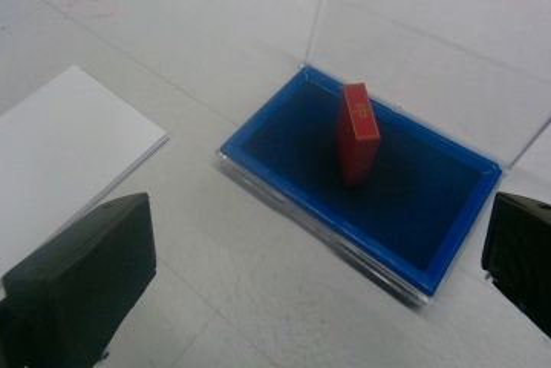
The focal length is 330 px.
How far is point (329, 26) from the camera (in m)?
0.262
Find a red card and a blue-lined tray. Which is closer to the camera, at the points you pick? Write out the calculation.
Red card: at (358, 134), depth: about 14.1 cm
Blue-lined tray: at (397, 221), depth: about 16.6 cm
Comparison: 14.1 < 16.6
Closer: red card
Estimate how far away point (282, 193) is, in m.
0.177
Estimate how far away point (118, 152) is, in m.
0.209
